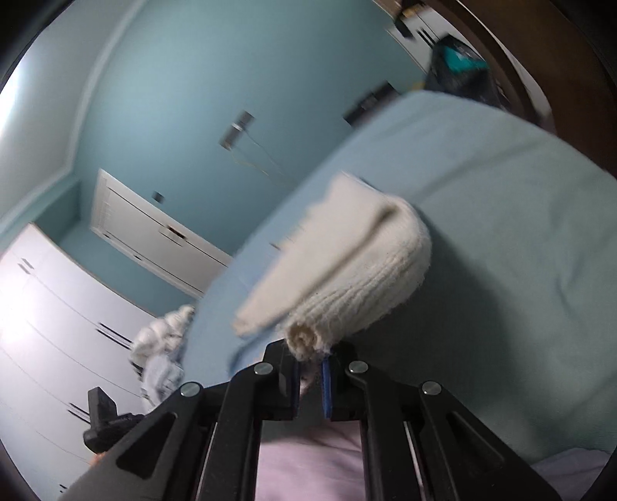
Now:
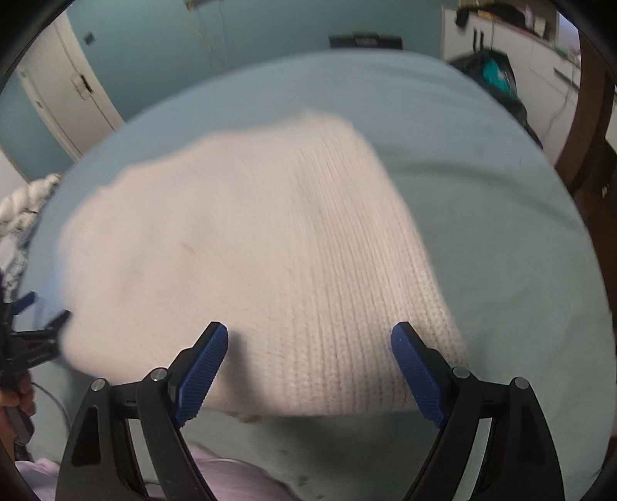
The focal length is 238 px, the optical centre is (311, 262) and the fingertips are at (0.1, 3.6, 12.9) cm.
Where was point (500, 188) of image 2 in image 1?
[473, 171]
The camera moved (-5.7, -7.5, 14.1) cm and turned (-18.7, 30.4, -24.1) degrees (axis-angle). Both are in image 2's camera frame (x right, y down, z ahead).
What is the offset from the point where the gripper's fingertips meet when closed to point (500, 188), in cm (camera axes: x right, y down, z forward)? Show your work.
Match in image 1: (473, 171)
Lens distortion: large, but it has little effect on this depth
With the camera's turn undone = (473, 171) rotated by (18.7, -30.4, 24.1) degrees = (374, 149)
Shift in x = 374 - 500 = -126 px
Pixels from centre = 374 - 311 = 63 px
Depth = (focal length * move right - pixels from centre * move ahead) / shift = (238 * (-5.7) - 63 * 14.1) / (-126) = (-1356.6 - 888.3) / (-126) = -2244.9 / (-126) = 17.8 cm
Right of the camera ~ 19.5 cm
Down from the camera ~ -7.7 cm
From the fingertips = (right, down, depth) - fingertips = (19.5, -7.7, 17.8) - (0.1, 3.6, 12.9) = (19.4, -11.3, 4.9) cm
Between the fingers? no
